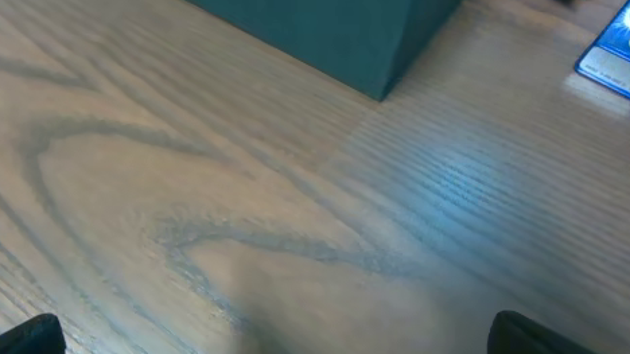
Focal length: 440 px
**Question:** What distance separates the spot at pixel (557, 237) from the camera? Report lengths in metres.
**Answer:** Roughly 0.21 m from the viewpoint.

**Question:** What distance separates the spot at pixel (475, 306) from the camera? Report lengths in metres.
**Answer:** Roughly 0.19 m from the viewpoint.

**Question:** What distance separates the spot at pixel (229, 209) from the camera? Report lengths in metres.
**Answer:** Roughly 0.20 m from the viewpoint.

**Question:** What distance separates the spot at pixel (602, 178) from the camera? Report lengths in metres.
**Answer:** Roughly 0.23 m from the viewpoint.

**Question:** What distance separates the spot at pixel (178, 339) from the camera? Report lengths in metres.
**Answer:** Roughly 0.17 m from the viewpoint.

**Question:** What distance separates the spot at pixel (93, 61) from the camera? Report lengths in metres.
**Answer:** Roughly 0.24 m from the viewpoint.

